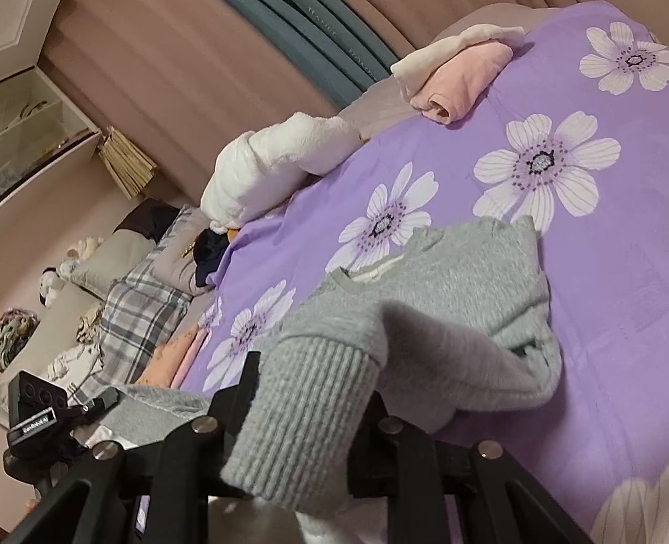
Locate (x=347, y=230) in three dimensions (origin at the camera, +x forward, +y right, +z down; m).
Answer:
(0.638, 0.025, -0.080)

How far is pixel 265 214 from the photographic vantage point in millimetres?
843

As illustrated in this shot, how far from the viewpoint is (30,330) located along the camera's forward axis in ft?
3.11

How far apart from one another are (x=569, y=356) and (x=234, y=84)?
5.278ft

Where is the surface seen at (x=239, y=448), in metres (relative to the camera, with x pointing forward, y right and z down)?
(0.067, -0.021, 0.042)

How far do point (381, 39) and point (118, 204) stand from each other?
1679mm

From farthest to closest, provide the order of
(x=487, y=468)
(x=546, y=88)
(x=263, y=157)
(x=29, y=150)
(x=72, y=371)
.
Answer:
(x=29, y=150) > (x=72, y=371) > (x=263, y=157) > (x=546, y=88) > (x=487, y=468)

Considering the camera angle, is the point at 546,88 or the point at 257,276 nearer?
the point at 546,88

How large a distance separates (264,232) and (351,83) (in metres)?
0.86

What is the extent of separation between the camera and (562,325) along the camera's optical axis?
212mm

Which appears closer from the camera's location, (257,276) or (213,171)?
(257,276)

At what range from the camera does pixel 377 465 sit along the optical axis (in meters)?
0.07

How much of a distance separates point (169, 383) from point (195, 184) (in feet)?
4.61

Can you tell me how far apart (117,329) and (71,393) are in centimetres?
29.2

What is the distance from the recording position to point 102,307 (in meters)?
1.04

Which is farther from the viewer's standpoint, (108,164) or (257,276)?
(108,164)

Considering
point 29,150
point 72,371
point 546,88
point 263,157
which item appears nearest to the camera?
point 546,88

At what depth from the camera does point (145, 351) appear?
0.93 metres

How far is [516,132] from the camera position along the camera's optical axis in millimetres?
414

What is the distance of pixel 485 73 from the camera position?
1.541ft

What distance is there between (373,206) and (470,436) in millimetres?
480

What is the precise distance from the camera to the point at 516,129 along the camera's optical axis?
416mm

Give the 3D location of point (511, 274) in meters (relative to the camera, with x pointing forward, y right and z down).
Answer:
(0.248, 0.149, 0.002)
